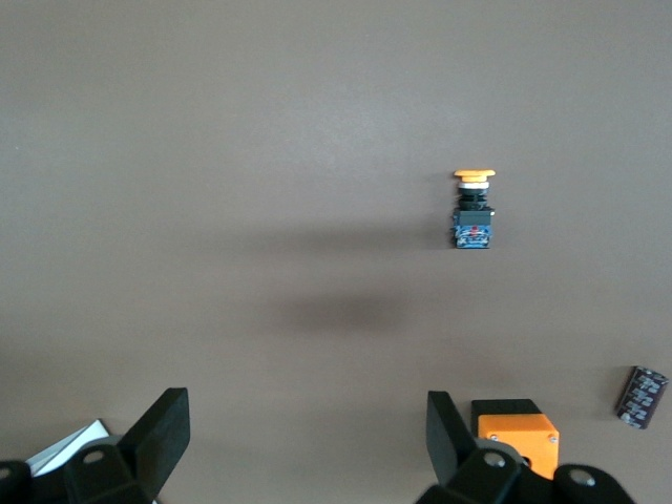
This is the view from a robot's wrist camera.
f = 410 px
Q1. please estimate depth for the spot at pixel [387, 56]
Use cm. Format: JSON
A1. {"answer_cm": 41.2}

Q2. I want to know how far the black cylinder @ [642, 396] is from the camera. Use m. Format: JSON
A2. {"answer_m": 0.440}

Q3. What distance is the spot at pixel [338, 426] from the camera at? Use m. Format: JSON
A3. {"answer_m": 0.491}

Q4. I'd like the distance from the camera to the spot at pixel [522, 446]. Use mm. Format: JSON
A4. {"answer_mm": 415}

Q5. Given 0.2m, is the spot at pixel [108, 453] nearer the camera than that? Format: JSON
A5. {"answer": true}

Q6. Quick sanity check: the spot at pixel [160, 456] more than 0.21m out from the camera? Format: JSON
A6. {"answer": false}

